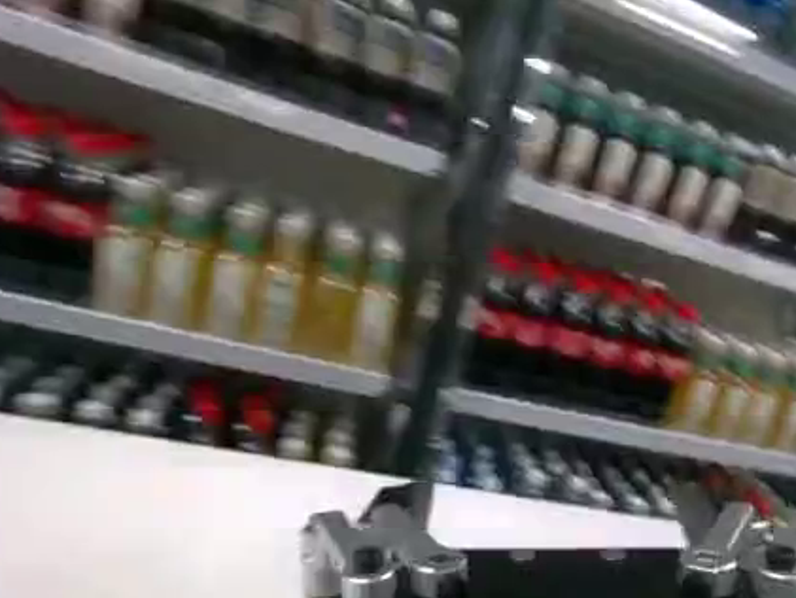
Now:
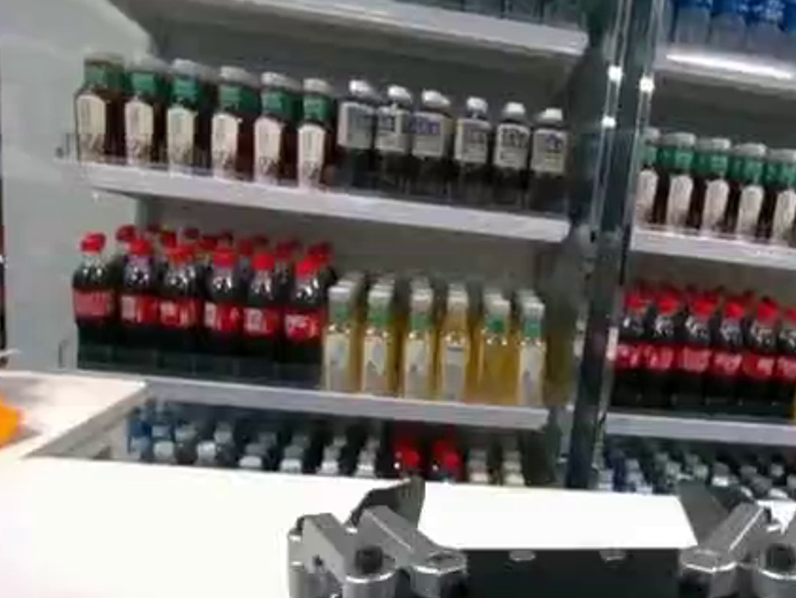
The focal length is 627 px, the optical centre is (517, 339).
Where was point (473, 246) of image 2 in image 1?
[335, 173]
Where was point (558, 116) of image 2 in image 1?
[450, 24]
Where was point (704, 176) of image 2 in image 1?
[610, 133]
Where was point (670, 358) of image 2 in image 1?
[543, 336]
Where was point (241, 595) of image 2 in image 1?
out of view
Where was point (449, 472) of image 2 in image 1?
[257, 434]
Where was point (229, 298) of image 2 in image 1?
out of view
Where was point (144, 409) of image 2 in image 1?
out of view
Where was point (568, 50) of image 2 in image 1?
out of view
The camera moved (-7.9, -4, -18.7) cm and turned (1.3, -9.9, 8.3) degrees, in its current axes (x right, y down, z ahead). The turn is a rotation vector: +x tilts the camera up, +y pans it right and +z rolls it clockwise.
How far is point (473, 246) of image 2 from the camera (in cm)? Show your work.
Same point in image 1: (335, 173)
Lens distortion: small
Without the rotation = (335, 173) rotated by (-1.3, 9.9, -8.3) degrees = (428, 213)
Shift in x = 428 − 473 = -45 px
Pixels from centre = 428 − 517 = -89 px
Depth = (focal length × move right − pixels from centre × move ahead) ÷ shift = (627 × (-7.9) − (-89) × (-18.7)) ÷ (-45) = (-4953.3 − 1664.3) ÷ (-45) = -6617.6 ÷ (-45) = 147.1 cm
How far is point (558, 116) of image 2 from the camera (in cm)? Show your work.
Same point in image 1: (450, 24)
Lens distortion: small
Without the rotation = (450, 24) rotated by (-1.3, 9.9, -8.3) degrees = (516, 49)
Shift in y = 49 − 116 = -67 px
Pixels from centre = 49 − 339 = -290 px
Depth = (focal length × move down − pixels from centre × move ahead) ÷ shift = (627 × (-4) − (-290) × (-18.7)) ÷ (-67) = (-2508 − 5423) ÷ (-67) = -7931 ÷ (-67) = 118.4 cm
